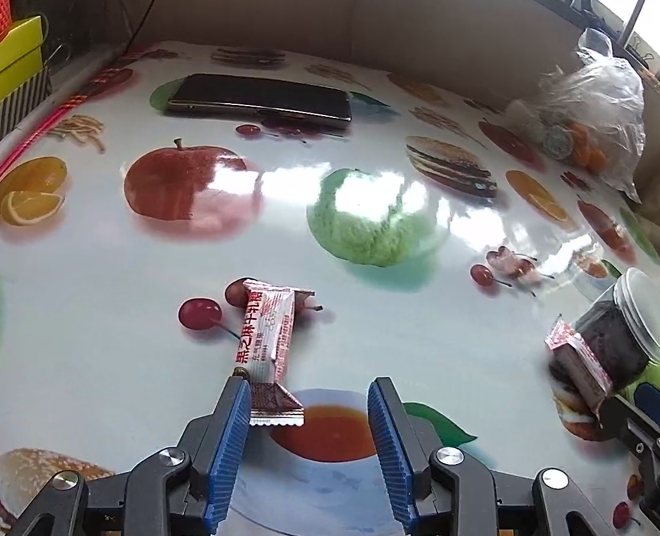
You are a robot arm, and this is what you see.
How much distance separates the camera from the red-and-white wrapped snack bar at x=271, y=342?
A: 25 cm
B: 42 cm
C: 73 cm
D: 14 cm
D
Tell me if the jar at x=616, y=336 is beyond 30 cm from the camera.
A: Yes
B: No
B
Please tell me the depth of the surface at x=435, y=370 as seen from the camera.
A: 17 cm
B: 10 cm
A
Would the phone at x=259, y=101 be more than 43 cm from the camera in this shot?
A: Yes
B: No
B
